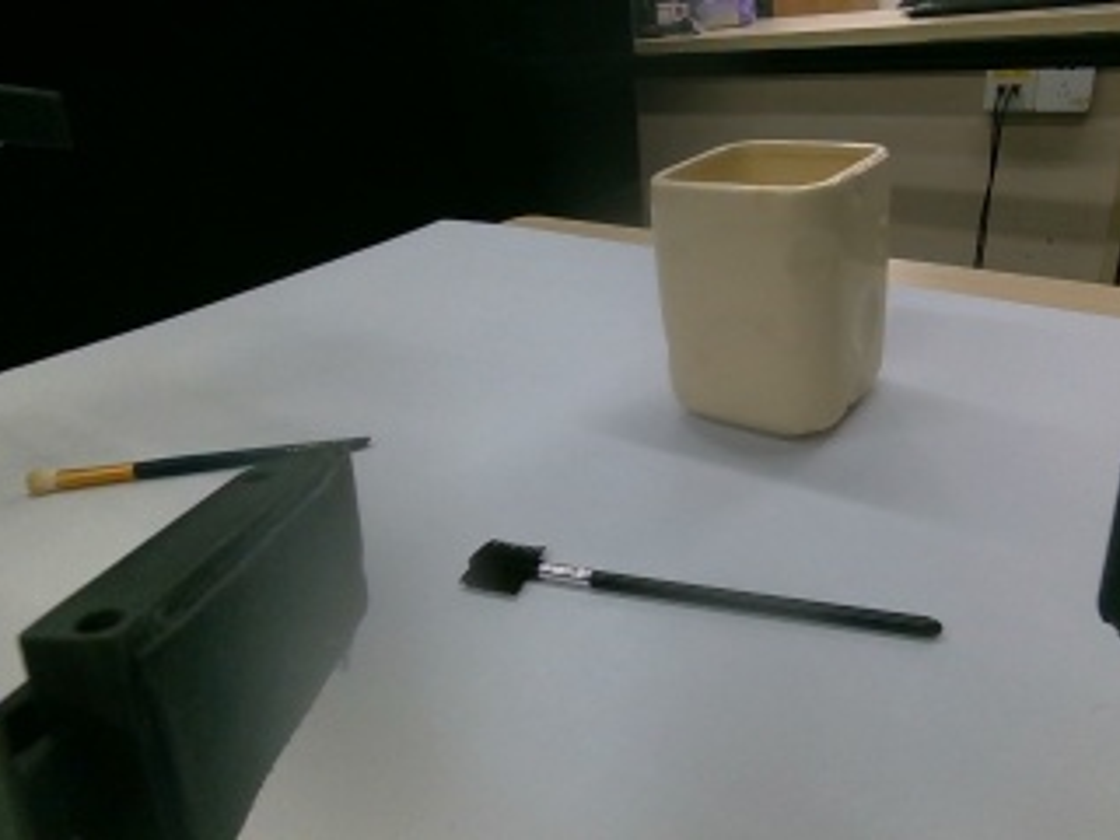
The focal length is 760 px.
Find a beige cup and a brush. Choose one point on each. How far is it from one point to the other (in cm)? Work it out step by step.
Beige cup: pixel (768, 208), depth ≈ 27.8 cm
Brush: pixel (509, 565), depth ≈ 27.5 cm
Difference in the image plane ≈ 16.0 cm
Depth difference = 27.8 - 27.5 = 0.3 cm
Distance = √(difference in the image plane² + depth difference²) = √(16.0² + 0.3²) = 16.0 cm
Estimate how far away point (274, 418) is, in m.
0.403
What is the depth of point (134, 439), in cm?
39.8
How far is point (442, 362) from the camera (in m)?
0.444
